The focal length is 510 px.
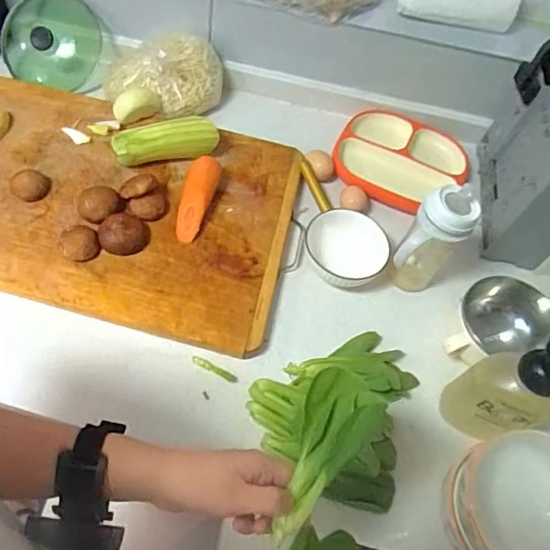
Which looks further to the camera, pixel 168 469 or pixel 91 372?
pixel 91 372

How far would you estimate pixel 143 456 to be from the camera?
0.391 meters

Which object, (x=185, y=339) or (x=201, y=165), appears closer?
(x=185, y=339)

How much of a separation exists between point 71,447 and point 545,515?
449 millimetres

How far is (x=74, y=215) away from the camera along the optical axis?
0.681 metres

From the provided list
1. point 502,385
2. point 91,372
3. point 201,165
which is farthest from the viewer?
point 201,165

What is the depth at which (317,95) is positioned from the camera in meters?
0.913

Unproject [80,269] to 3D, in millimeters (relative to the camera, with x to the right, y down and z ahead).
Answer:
(-258, -8, 652)

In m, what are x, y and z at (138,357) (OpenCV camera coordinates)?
(-0.172, 0.103, 0.632)

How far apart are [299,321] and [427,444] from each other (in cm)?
21.1

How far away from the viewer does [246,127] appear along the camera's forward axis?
0.947m

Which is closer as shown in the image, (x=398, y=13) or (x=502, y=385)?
(x=502, y=385)

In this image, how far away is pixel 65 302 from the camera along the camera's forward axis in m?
0.628

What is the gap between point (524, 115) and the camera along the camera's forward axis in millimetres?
780

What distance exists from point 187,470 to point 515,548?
34.4cm

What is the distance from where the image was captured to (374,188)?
0.808 meters

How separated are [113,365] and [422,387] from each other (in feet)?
1.292

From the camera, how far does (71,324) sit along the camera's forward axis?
633mm

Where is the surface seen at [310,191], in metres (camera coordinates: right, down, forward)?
(0.054, -0.135, 0.818)

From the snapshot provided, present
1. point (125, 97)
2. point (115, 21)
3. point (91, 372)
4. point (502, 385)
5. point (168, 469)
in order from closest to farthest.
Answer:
point (168, 469) → point (502, 385) → point (91, 372) → point (125, 97) → point (115, 21)

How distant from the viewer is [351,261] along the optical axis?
0.730 metres

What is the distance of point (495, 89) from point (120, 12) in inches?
34.46

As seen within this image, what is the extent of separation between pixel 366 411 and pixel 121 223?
16.21 inches
